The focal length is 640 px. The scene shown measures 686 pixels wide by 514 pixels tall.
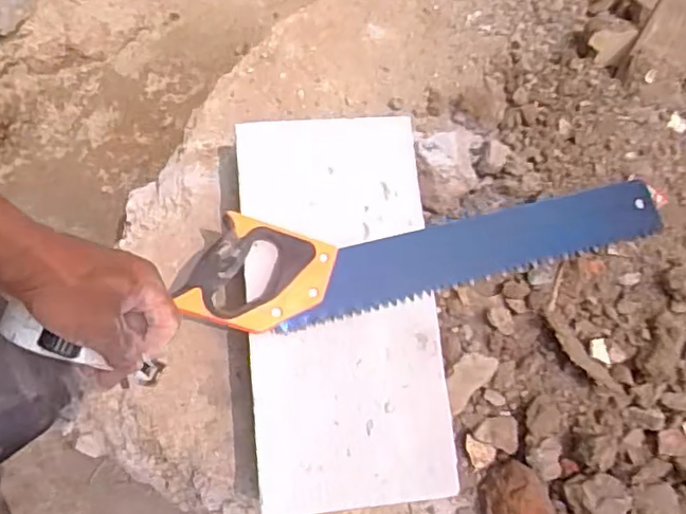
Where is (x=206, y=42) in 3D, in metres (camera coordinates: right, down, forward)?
(-0.256, -0.403, 1.202)

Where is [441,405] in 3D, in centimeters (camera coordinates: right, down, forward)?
(9.9, 14.9, 64.0)

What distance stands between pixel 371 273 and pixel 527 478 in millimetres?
281

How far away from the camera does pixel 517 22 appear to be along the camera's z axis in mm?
864

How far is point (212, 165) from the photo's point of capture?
784mm

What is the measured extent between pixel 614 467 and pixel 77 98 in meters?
1.04

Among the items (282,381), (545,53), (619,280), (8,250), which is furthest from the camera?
(545,53)

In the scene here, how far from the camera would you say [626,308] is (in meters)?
0.72

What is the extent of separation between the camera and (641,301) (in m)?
0.72

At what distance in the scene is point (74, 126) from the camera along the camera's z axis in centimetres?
113.1

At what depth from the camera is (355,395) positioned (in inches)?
25.24

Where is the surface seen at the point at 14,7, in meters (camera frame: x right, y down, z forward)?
(-0.542, -0.411, 1.054)

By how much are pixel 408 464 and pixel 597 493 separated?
8.19 inches

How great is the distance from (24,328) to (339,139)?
0.40 meters

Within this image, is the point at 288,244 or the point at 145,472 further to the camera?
the point at 145,472

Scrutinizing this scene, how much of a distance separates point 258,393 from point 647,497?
40.8 cm

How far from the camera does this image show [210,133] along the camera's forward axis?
0.80 m

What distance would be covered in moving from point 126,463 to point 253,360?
0.847ft

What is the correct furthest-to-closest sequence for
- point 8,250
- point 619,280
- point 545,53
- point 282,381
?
point 545,53 > point 619,280 > point 282,381 > point 8,250

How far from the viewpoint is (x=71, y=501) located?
2.976ft

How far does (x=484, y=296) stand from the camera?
737 mm

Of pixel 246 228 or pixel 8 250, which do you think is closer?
pixel 8 250

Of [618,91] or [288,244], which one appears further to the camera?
[618,91]
